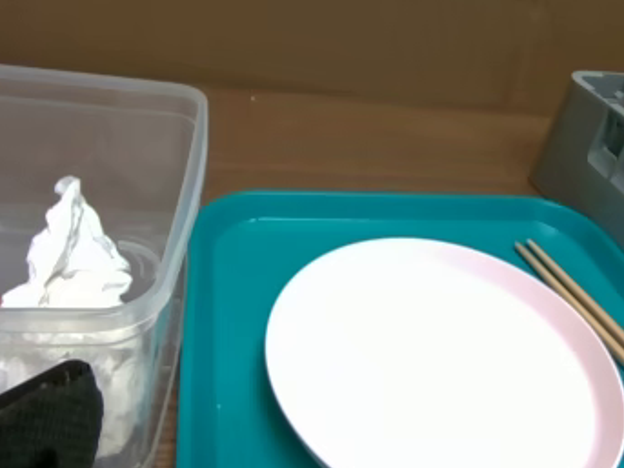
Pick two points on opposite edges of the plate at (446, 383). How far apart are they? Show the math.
True span ~ 17.9 cm
Edges: (270, 375), (617, 375)
Span in the image = 617 - 270 = 347 px
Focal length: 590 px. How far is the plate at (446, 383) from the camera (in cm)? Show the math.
Depth = focal length * true span / span in the image = 590 * 17.9 / 347 = 30.4 cm
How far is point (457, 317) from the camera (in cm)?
35.3
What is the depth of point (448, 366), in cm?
32.0
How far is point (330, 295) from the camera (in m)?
0.339
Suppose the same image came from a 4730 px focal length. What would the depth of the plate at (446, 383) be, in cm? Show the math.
Depth = focal length * true span / span in the image = 4730 * 17.9 / 347 = 244.0 cm
